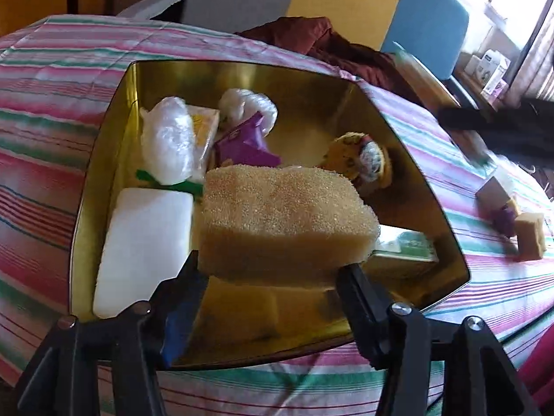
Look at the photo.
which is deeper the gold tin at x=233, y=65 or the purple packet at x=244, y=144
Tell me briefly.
It's the gold tin.
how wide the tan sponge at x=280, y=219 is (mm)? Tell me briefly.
Probably around 68 millimeters.
